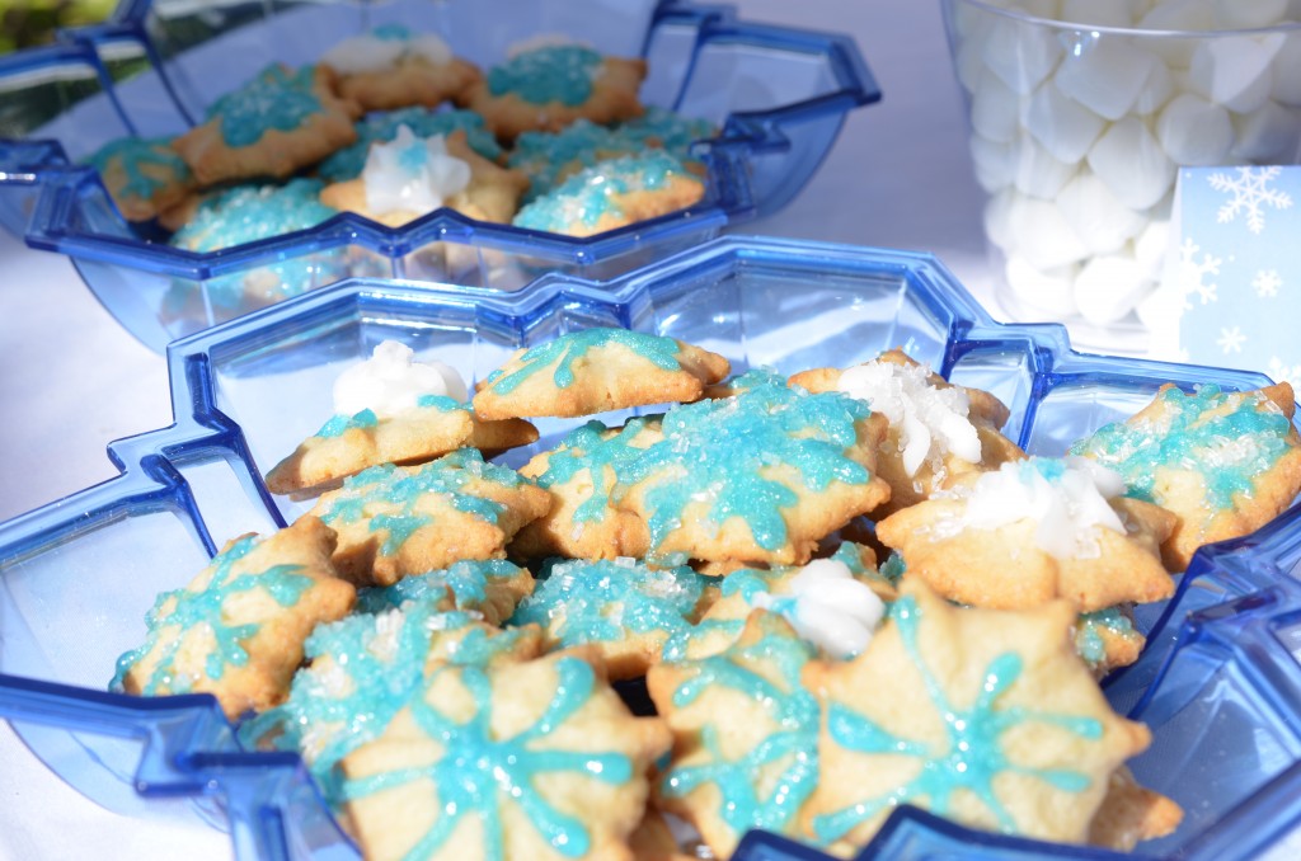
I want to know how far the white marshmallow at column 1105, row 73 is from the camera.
About 52.8cm from the camera.
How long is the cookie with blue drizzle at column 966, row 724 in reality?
About 5.6cm.
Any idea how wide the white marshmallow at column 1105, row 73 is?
Best guess: 2.8cm.
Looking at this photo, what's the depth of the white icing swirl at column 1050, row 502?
Estimated at 38.6cm.
